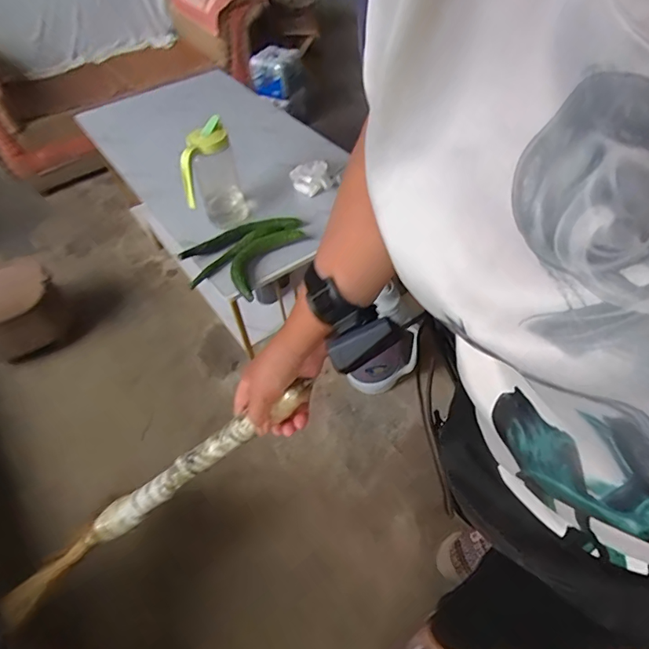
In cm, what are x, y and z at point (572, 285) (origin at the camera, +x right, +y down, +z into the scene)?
(9.5, -1.5, 17.3)

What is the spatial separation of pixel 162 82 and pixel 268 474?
1775 millimetres

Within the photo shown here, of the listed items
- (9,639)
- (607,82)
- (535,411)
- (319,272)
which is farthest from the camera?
(9,639)

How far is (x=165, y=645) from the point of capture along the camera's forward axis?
98.0 centimetres

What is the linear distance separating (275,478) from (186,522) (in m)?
0.241

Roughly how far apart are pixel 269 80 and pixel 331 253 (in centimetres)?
232.0

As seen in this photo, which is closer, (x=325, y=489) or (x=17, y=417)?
(x=325, y=489)

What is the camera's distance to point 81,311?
1632 mm

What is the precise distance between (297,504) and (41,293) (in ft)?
3.622

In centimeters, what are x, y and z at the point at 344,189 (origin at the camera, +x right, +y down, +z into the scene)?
(1.7, -11.6, 39.1)

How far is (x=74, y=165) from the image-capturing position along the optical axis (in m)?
2.359

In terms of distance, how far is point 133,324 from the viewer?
1673 mm

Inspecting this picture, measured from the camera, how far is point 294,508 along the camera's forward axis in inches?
46.75

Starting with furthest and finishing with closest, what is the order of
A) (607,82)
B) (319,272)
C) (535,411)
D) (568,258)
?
(319,272) > (535,411) > (568,258) > (607,82)

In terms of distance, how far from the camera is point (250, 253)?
1.132 metres

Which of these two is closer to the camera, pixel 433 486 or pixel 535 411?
pixel 535 411

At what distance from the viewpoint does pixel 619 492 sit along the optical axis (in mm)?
208

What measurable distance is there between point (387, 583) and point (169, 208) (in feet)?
4.042

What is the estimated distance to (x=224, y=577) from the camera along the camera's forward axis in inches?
42.49

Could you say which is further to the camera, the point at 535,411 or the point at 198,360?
the point at 198,360

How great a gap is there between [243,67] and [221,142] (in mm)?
1690

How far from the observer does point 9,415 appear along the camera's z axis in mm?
1524

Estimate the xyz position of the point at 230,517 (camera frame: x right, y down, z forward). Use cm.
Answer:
(-23.6, 48.3, 113.9)
